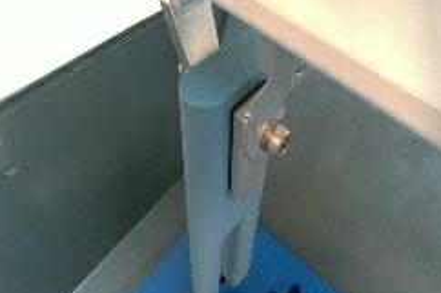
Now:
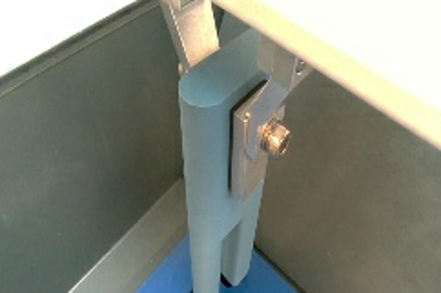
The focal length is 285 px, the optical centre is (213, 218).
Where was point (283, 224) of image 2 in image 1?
[282, 206]
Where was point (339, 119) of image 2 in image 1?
[329, 113]
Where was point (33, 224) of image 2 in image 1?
[65, 207]
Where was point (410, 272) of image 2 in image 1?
[391, 239]
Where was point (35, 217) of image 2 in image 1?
[67, 201]
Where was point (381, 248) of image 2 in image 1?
[366, 221]
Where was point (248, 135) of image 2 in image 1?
moved
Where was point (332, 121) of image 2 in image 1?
[323, 115]
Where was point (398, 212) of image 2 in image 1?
[379, 189]
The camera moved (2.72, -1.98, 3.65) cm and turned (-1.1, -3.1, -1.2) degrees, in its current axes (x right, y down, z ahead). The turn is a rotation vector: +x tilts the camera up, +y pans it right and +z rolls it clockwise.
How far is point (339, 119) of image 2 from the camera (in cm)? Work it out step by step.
In image 1: (329, 113)
Lens distortion: small, but non-square pixels can throw off triangulation
Depth ≈ 25.9 cm
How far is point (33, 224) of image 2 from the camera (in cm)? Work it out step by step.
In image 1: (65, 207)
Lens distortion: small
With the camera's turn undone = (65, 207) rotated by (1.1, 3.1, 1.2) degrees = (84, 199)
Parallax in x = 84 − 33 = 51 px
Pixels from centre = 84 − 213 = -129 px
Depth = (focal length × move right − pixels from centre × move ahead) / parallax = (285 × 2.72 − (-129) × 3.65) / 51 = (775.2 − (-470.85)) / 51 = 1246.05 / 51 = 24.4 cm
